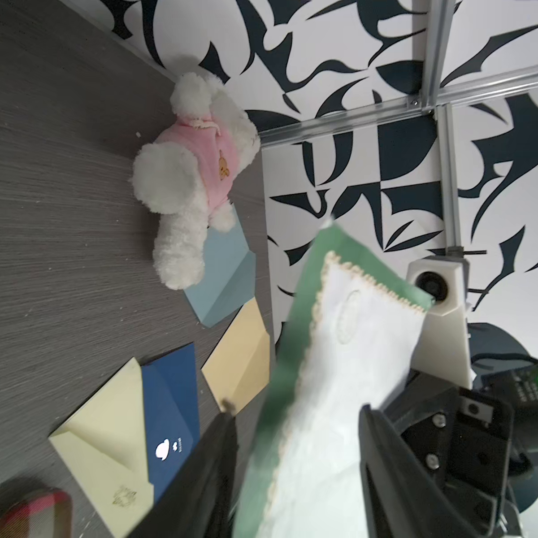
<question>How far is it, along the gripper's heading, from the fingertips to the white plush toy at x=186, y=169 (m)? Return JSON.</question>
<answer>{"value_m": 0.254}</answer>
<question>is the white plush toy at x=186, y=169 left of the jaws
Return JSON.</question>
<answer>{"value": true}</answer>
